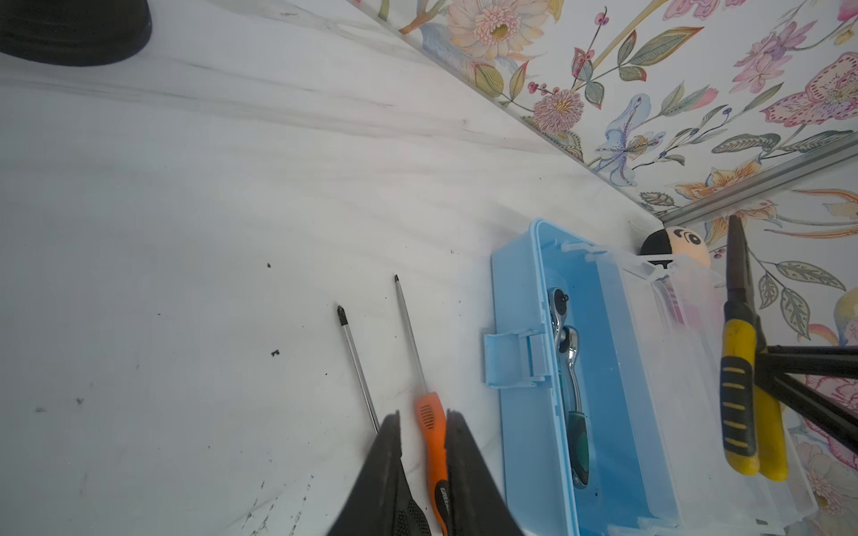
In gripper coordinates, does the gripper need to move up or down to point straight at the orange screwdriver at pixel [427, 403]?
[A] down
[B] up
[A]

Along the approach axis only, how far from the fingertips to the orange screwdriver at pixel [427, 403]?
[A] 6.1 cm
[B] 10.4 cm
[B]

